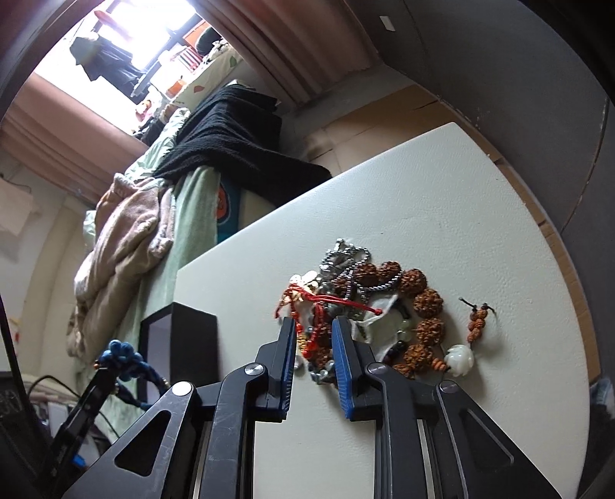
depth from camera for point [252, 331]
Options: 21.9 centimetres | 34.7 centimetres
21.9 centimetres
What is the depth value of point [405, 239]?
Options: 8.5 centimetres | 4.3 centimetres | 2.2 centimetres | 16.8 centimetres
16.8 centimetres
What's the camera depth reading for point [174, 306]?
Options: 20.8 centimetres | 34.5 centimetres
20.8 centimetres
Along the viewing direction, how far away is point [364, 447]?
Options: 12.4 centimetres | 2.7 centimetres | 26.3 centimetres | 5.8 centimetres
12.4 centimetres
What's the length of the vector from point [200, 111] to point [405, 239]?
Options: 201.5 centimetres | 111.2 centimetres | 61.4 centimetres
111.2 centimetres
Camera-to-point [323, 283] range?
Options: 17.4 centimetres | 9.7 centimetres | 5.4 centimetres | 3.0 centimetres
17.4 centimetres
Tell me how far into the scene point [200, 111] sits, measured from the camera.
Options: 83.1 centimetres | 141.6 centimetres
83.1 centimetres
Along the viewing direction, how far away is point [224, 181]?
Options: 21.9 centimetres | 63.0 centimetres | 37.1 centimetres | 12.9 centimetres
63.0 centimetres
